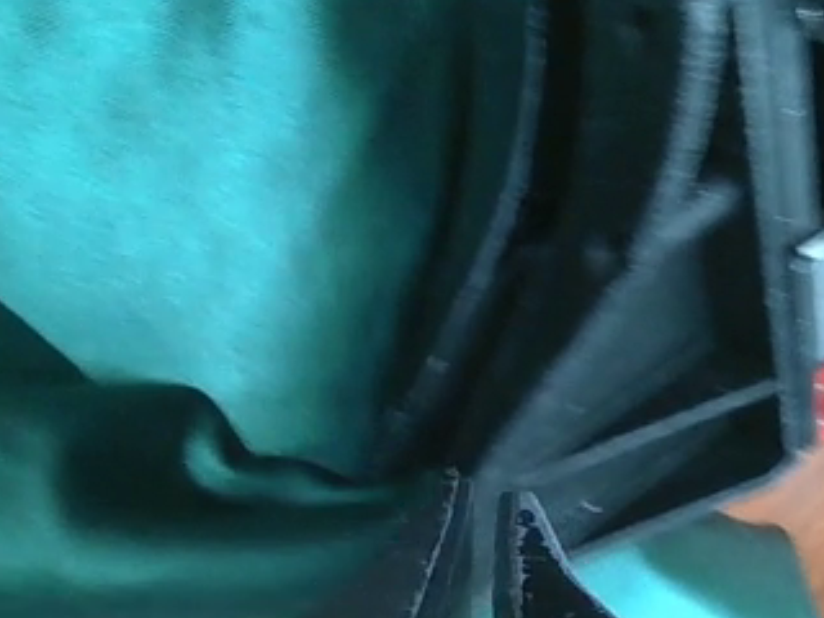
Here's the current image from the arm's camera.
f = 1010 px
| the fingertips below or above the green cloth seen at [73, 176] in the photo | below |
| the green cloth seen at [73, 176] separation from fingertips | 7.4 cm |
